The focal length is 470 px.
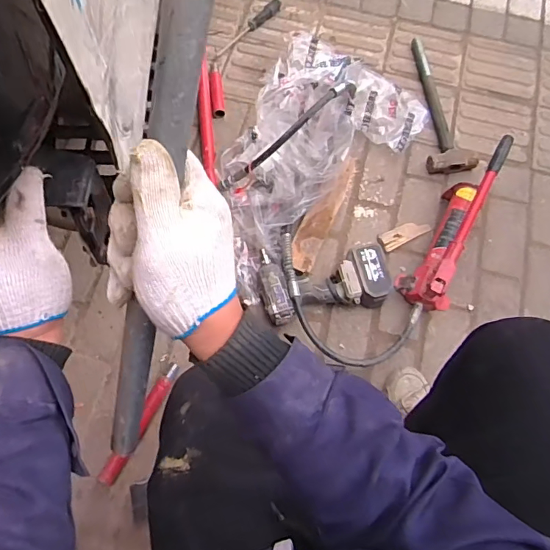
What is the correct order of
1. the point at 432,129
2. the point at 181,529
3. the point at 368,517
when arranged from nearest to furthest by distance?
1. the point at 368,517
2. the point at 181,529
3. the point at 432,129

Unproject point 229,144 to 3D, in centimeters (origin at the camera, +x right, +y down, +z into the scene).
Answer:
(-10.5, -29.8, 107.2)

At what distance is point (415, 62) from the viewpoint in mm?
1221

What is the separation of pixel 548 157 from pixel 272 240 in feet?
2.31

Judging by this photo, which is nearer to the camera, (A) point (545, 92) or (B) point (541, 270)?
(B) point (541, 270)

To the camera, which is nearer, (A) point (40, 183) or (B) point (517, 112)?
(A) point (40, 183)

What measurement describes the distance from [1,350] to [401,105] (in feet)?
3.46

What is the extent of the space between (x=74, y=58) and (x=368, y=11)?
1.20m

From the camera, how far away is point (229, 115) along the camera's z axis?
1.15 m

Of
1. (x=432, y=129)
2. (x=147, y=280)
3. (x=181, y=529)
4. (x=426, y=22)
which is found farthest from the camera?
(x=426, y=22)

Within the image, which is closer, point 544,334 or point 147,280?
point 147,280

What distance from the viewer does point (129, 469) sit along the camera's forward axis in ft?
2.88

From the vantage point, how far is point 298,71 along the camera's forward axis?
3.499ft

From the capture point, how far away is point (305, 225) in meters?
1.01

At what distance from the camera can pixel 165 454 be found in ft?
2.03

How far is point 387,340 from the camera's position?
96.5 centimetres

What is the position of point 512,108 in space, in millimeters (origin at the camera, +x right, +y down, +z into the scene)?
(606, -425, 1197)

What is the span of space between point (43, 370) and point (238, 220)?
2.269 feet

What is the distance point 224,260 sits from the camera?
0.32 m

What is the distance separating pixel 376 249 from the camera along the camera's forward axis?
0.98 metres

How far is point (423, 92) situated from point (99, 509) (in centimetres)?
118.0

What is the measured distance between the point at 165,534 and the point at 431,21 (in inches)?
54.00

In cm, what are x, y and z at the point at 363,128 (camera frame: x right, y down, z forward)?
(21.2, -35.0, 112.0)
